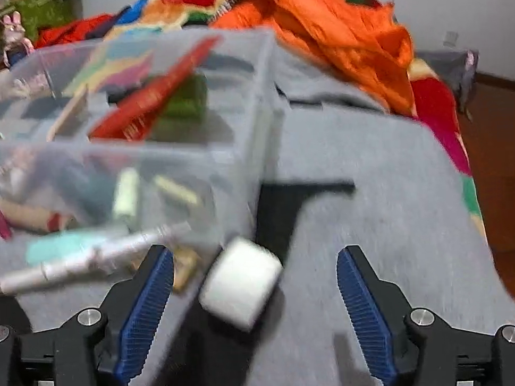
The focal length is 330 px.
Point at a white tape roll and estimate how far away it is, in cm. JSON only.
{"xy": [241, 281], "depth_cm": 13.6}
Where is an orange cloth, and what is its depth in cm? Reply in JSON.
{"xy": [339, 32], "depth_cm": 46.0}
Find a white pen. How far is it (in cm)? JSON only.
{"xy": [89, 260], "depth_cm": 16.0}
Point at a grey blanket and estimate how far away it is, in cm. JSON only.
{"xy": [392, 202], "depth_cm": 20.6}
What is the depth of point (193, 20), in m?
0.717
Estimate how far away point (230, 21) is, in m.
0.533
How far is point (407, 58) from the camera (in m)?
0.465
